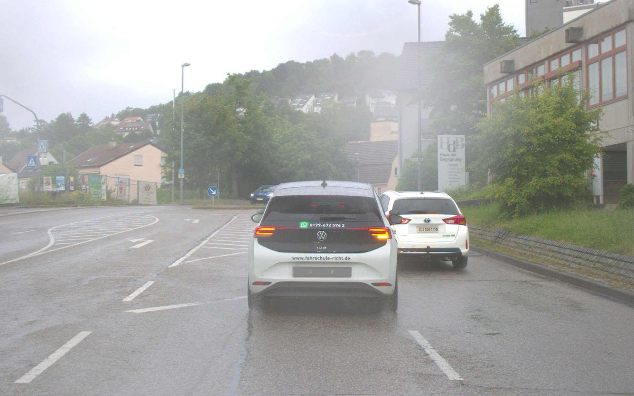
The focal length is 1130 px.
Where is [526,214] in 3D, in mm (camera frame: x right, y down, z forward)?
(5240, 510, 28027)

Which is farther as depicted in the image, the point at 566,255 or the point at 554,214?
the point at 554,214

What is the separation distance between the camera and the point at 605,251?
18.8 m

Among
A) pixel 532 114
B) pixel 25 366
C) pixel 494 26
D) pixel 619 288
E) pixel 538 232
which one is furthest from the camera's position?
pixel 494 26

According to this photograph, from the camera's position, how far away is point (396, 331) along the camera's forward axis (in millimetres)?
11895

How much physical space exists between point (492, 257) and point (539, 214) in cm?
424

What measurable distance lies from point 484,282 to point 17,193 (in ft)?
173

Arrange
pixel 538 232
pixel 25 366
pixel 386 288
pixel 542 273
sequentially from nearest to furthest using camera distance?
pixel 25 366 < pixel 386 288 < pixel 542 273 < pixel 538 232

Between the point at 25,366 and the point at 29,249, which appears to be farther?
the point at 29,249

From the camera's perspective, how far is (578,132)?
90.0 ft

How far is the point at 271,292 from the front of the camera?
12.5 meters

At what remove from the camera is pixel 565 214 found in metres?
26.8

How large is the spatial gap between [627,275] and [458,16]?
41.6m

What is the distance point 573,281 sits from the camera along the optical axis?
18.0 meters

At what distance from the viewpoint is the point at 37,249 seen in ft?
84.7

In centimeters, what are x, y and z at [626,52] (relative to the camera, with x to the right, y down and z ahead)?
(1064, -478, 3859)

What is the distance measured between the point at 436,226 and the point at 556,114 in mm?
8738

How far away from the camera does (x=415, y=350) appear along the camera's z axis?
10352mm

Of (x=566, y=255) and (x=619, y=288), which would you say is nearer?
(x=619, y=288)

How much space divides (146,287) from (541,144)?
46.8 feet

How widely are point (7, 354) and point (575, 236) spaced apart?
13.9m

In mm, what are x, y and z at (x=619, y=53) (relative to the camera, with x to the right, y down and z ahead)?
(10567, -4853, 39282)

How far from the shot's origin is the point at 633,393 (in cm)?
846
